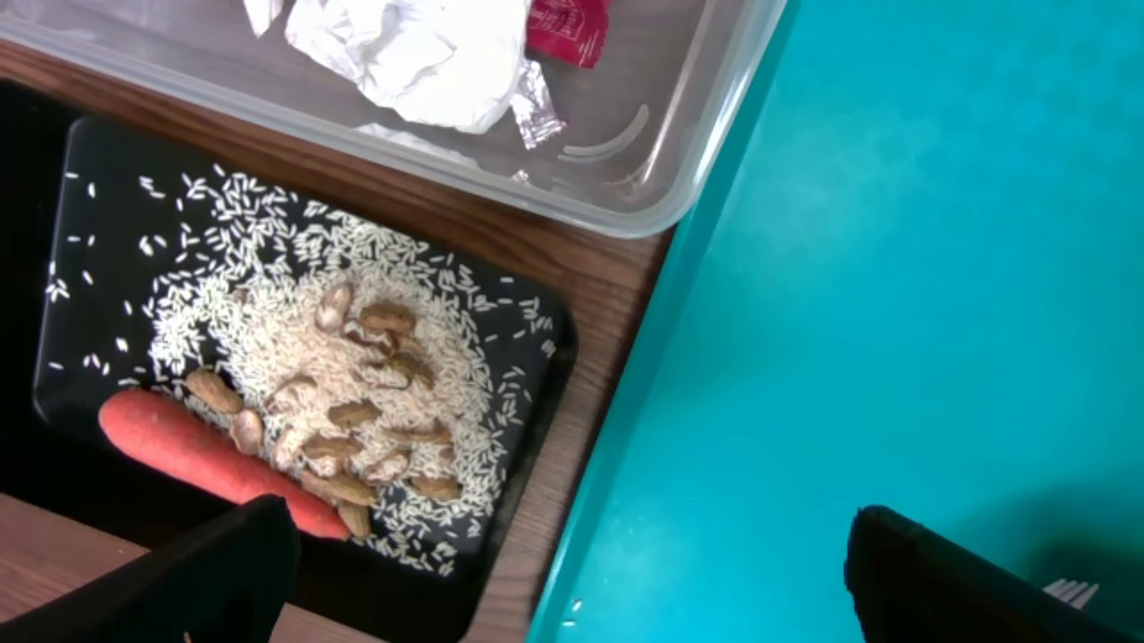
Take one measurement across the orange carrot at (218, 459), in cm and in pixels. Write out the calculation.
True size ≈ 12.3 cm
Edges: (102, 406), (336, 514)
Size in pixels = √((336 − 102)² + (514 − 406)²) = 258 px
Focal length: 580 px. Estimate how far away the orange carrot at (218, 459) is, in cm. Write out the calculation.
Depth = focal length × true size ÷ size in pixels = 580 × 12.3 ÷ 258 = 27.7 cm
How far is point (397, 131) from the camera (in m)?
0.249
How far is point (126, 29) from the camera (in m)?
0.258
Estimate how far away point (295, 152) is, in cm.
26.4
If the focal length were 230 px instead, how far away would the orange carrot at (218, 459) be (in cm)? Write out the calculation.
Depth = focal length × true size ÷ size in pixels = 230 × 12.3 ÷ 258 = 11.0 cm
